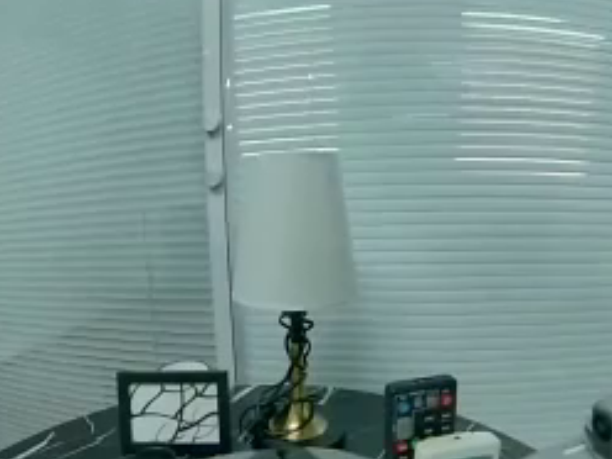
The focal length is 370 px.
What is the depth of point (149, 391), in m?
0.47
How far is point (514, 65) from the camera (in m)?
0.52
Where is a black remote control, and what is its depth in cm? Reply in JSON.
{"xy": [423, 405], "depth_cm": 23.0}
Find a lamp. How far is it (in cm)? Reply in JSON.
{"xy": [292, 230], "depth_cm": 39.2}
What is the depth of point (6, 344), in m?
0.80
